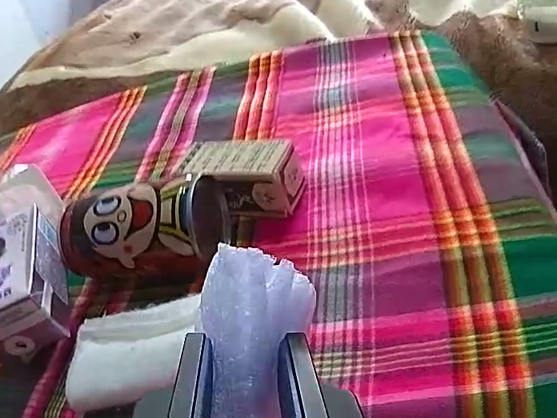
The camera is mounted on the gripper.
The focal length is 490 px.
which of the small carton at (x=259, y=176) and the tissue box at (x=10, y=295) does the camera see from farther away The small carton, I'd say.
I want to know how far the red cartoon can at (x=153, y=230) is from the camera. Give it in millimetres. Roughly 237 millimetres from the viewpoint.
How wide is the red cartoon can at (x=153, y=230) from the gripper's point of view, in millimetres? 49 millimetres or so.
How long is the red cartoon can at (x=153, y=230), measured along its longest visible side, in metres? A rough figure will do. Probably 0.09 metres.
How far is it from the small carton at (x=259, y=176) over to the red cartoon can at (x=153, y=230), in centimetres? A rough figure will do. My estimate is 6 centimetres.
